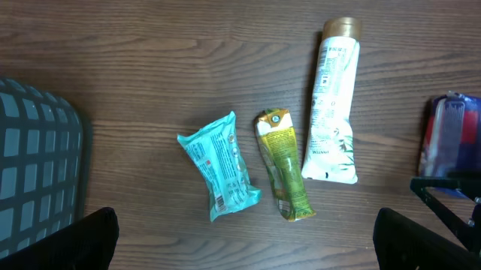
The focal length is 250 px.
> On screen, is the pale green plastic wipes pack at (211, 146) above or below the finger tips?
above
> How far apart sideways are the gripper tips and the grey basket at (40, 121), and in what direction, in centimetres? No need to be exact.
left 20
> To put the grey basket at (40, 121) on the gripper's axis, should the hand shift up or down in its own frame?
down
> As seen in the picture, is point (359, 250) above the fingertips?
no
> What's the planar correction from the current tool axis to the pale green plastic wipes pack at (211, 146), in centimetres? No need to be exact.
left 4, then down 8
